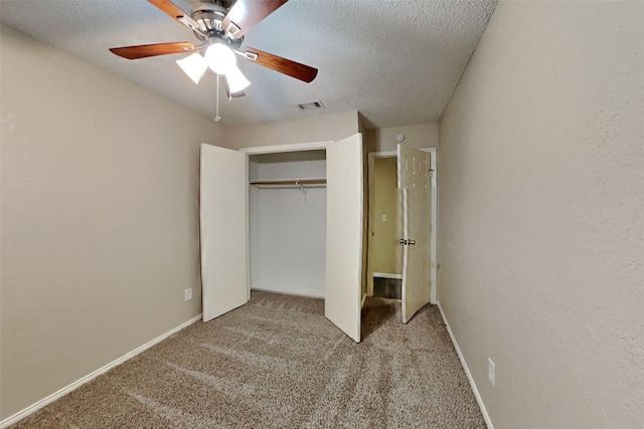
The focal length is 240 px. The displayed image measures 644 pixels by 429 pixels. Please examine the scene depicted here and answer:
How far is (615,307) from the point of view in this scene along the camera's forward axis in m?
0.59

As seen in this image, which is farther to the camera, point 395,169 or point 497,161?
point 395,169

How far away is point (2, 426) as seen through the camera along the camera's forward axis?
4.65 feet

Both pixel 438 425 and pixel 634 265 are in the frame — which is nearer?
pixel 634 265

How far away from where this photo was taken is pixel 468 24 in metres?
1.41

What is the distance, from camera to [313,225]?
3.58m

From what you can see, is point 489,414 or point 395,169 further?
point 395,169

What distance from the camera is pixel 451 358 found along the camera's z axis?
2.02 metres

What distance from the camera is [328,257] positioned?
108 inches

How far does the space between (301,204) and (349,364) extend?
2.21 metres

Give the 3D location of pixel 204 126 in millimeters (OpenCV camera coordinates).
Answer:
(-1357, -1025, 2816)

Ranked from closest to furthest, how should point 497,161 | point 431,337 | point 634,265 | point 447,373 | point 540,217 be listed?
1. point 634,265
2. point 540,217
3. point 497,161
4. point 447,373
5. point 431,337

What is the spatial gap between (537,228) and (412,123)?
2495 millimetres

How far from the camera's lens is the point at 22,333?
4.90ft

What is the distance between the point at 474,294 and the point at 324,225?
2.14m

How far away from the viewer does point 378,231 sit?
4676 millimetres

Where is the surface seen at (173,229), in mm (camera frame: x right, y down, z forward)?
(-1503, 153, 2463)

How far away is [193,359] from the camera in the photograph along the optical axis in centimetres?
205

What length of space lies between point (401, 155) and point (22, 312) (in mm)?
3117

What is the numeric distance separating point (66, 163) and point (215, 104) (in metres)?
1.34

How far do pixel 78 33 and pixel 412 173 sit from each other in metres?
2.87

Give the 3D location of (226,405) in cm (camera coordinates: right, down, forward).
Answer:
(-62, 124, 158)

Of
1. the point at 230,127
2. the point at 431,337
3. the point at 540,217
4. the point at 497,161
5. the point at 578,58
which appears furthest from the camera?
the point at 230,127
